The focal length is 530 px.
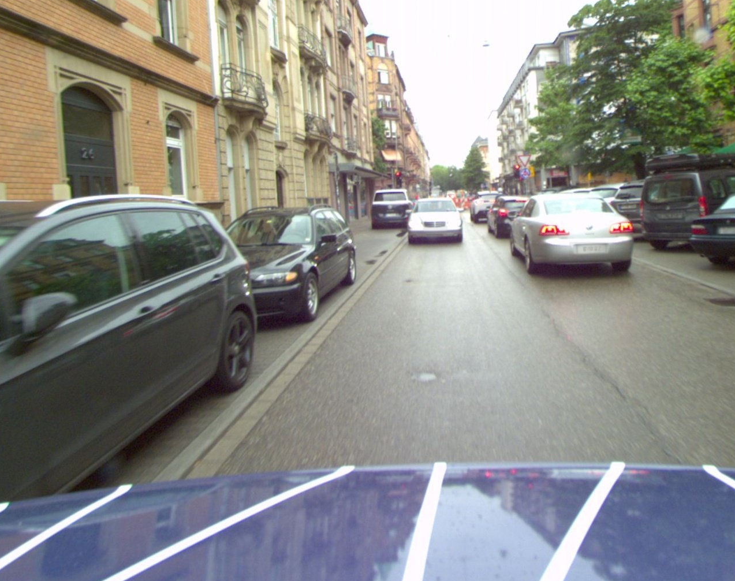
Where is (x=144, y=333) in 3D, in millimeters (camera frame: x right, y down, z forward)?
(-1254, 219, 3332)

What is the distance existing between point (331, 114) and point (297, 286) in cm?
2174

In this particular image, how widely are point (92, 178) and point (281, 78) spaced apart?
37.6 ft

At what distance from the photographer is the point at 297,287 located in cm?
650

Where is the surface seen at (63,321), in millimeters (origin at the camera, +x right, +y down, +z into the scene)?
(-1662, 138, 3287)

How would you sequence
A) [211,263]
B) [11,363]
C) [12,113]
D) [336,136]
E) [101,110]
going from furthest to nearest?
[336,136]
[101,110]
[12,113]
[211,263]
[11,363]

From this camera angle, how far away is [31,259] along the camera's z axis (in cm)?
287

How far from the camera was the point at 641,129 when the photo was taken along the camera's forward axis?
1022 inches

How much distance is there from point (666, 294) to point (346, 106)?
26175mm

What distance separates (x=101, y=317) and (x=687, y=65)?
25533mm

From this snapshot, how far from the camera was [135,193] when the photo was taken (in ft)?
34.1

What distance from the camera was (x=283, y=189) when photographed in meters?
20.0

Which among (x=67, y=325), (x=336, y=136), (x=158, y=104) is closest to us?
(x=67, y=325)

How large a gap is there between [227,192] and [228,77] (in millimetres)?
3462

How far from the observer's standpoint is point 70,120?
994 centimetres

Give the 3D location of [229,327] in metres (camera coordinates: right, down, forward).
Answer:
(-1.06, 0.26, 4.52)

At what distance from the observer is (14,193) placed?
7700 millimetres

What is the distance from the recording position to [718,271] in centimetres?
880

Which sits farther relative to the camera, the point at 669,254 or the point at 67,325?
the point at 669,254

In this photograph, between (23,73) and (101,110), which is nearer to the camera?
(23,73)

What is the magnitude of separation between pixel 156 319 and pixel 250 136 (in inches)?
533

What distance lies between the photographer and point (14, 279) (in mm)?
2687

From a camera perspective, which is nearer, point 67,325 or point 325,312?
point 67,325
